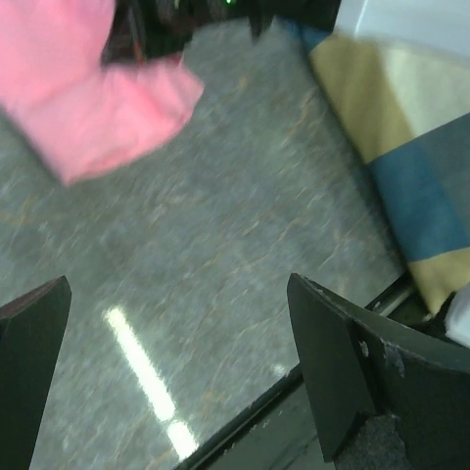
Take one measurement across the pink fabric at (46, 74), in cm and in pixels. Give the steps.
Real span ≈ 15.4 cm
Opposite edges: (4, 111), (110, 22)
Span in pixels = sqrt((110 - 4)^2 + (111 - 22)^2) = 138 px
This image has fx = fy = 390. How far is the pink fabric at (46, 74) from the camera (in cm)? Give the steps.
Depth = focal length * real span / span in pixels = 390 * 15.4 / 138 = 43.5 cm
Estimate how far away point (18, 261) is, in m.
0.38
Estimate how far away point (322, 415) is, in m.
0.11
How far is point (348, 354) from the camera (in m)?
0.10
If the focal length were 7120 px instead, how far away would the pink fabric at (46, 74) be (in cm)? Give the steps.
Depth = focal length * real span / span in pixels = 7120 * 15.4 / 138 = 794.6 cm
